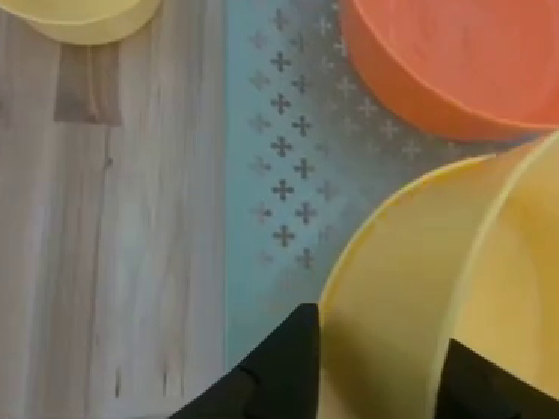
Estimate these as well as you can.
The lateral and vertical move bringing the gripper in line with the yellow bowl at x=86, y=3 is 0.15 m to the left and 0.09 m up.
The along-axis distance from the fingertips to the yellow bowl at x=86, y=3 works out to 0.24 m.
